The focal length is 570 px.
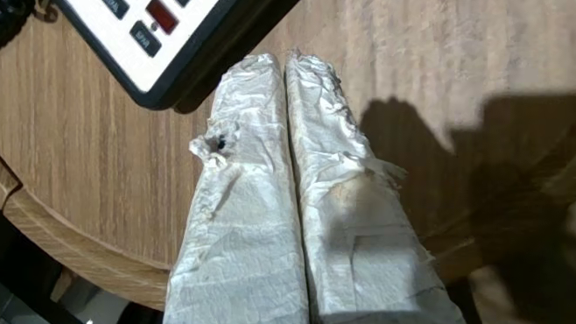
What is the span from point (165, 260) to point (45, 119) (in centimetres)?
10.0

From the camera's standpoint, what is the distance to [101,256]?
0.277 m

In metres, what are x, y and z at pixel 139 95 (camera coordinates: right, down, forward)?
(-0.062, -0.028, 0.232)

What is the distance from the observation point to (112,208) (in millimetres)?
278

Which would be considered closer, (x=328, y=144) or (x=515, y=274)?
(x=328, y=144)

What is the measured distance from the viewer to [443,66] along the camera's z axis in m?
0.221

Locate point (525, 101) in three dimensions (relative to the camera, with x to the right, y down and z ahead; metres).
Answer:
(0.087, -0.023, 0.214)

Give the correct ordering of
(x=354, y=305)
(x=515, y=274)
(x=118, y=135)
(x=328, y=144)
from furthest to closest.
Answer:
(x=515, y=274) > (x=118, y=135) > (x=328, y=144) > (x=354, y=305)

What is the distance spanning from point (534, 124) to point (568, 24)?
0.124 feet

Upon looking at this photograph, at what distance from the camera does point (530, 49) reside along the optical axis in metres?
0.211

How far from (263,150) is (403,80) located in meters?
0.145

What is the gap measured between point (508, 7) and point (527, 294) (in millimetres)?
688

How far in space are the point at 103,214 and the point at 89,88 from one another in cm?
6.4

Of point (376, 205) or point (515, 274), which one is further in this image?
point (515, 274)

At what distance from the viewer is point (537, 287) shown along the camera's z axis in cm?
80.6

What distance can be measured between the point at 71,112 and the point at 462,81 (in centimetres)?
18.9

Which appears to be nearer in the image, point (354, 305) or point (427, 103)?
point (354, 305)

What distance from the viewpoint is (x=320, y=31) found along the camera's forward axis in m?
0.235

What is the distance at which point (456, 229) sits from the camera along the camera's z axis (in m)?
0.225

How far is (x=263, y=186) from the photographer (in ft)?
0.290

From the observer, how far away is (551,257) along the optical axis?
790mm

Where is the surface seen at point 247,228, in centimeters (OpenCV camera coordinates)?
(-0.6, 0.9, 8.3)

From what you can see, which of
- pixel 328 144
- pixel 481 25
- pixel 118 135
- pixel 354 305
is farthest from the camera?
pixel 118 135
